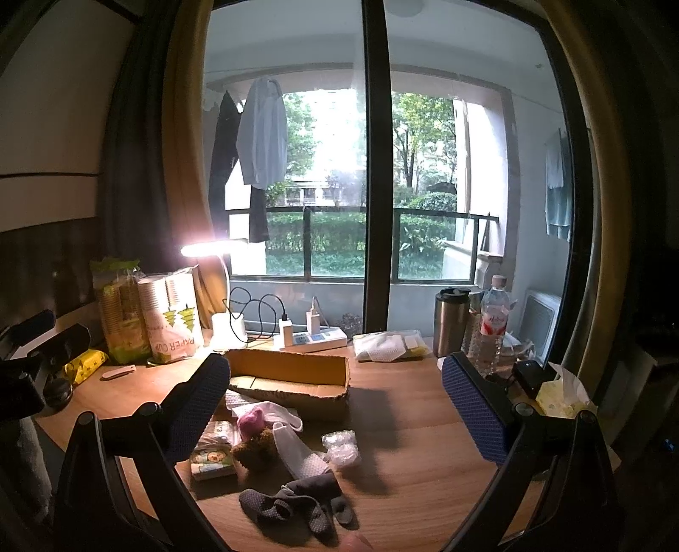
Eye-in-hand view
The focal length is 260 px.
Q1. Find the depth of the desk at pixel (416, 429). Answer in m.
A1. 0.373m

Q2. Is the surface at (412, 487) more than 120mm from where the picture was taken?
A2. yes

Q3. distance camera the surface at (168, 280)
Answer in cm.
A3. 52.6cm

